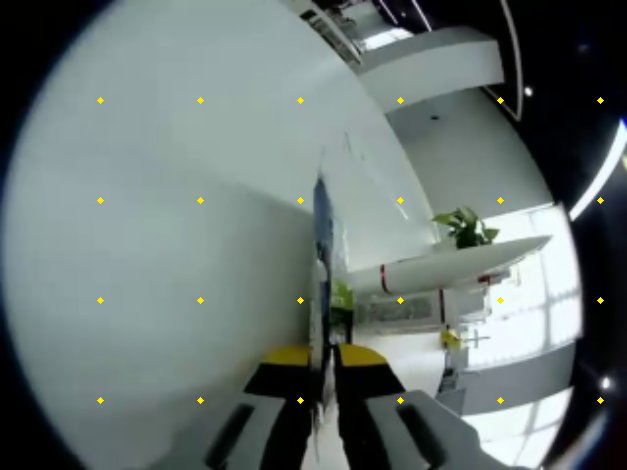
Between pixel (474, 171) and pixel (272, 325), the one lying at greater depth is pixel (474, 171).
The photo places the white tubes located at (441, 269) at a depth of 13.3 cm.
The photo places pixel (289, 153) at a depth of 16.2 cm.
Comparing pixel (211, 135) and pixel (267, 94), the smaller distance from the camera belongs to pixel (211, 135).
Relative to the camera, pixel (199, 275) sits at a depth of 8.6 cm.
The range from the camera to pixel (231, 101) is 11.6 cm.
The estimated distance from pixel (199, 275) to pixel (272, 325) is 5.2 cm.
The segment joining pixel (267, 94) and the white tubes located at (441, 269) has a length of 21.4 cm.
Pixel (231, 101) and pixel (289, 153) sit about 6.8 cm from each other.
